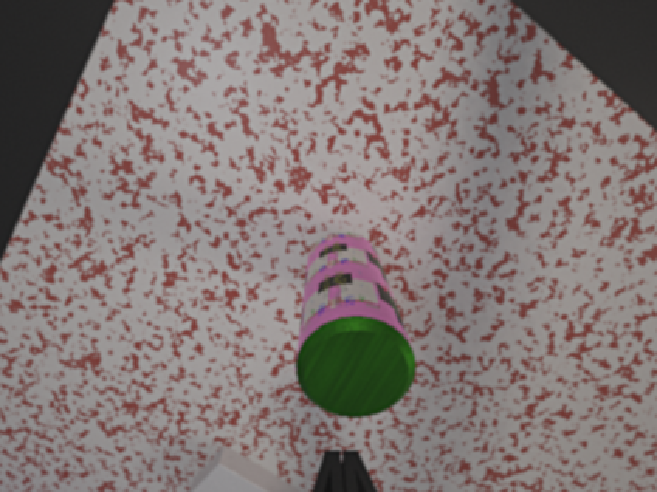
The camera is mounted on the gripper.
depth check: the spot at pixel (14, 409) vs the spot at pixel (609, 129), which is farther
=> the spot at pixel (14, 409)
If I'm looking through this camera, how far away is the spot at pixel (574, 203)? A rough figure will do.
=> 0.29 meters
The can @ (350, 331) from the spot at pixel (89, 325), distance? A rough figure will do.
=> 0.25 meters
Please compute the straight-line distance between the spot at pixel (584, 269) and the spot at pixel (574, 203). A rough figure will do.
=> 0.05 meters
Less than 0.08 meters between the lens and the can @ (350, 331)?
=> no
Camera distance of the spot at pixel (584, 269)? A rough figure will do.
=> 0.30 meters
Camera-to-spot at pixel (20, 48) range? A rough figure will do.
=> 1.00 meters
